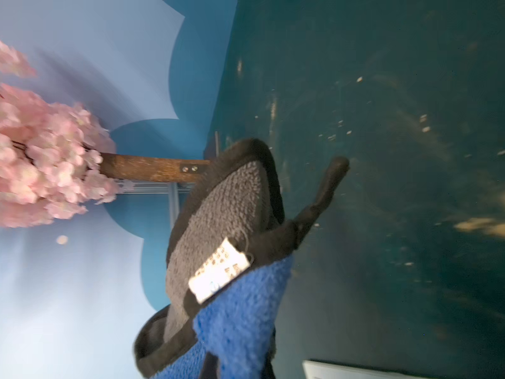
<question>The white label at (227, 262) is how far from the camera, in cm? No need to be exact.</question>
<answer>It's 8 cm away.</answer>
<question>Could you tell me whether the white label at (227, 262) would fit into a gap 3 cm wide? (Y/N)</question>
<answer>Y</answer>
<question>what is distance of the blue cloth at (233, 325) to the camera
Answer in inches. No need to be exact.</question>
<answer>Looks like 3 in.</answer>
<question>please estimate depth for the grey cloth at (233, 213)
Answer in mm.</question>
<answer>It's roughly 82 mm from the lens.</answer>
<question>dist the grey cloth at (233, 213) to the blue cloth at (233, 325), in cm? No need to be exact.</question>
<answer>Best guess: 4 cm.</answer>
